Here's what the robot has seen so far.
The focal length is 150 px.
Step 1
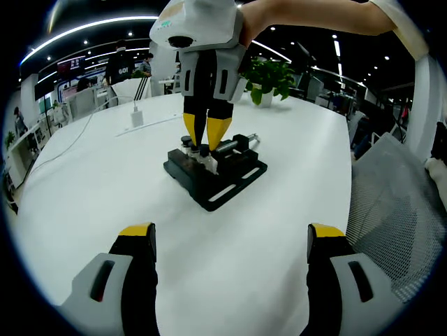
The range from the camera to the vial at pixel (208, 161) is 20.4 centimeters.
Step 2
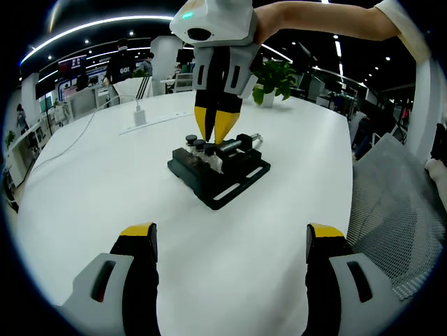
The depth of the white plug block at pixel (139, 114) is 39.1 centimeters.
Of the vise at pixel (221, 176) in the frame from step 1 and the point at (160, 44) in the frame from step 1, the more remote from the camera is the point at (160, 44) in the frame from step 1.
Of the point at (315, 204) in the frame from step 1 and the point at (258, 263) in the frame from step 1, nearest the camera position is the point at (258, 263) in the frame from step 1.
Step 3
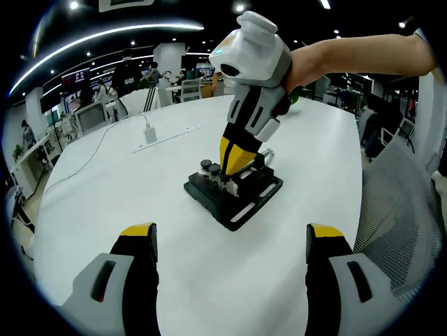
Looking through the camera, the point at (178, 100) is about 348.4 centimeters away.
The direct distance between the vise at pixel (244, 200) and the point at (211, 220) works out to 6.5 centimeters.
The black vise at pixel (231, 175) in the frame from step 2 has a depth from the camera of 23.4 centimeters.
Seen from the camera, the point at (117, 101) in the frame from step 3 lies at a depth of 76.1 centimeters.
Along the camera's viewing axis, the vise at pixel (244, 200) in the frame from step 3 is 24.3 centimeters out.
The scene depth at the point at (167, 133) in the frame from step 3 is 52.1 centimeters.
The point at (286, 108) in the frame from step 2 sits 83.8 centimeters from the camera.
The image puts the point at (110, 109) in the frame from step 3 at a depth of 216.0 centimeters.
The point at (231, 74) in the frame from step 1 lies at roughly 13.2 centimeters from the camera.
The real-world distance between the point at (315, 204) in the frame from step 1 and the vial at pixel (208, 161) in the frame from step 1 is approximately 18.7 centimeters.
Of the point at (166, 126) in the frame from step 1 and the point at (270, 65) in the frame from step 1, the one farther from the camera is the point at (270, 65) in the frame from step 1.
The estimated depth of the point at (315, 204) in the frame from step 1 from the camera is 21.1 centimeters.
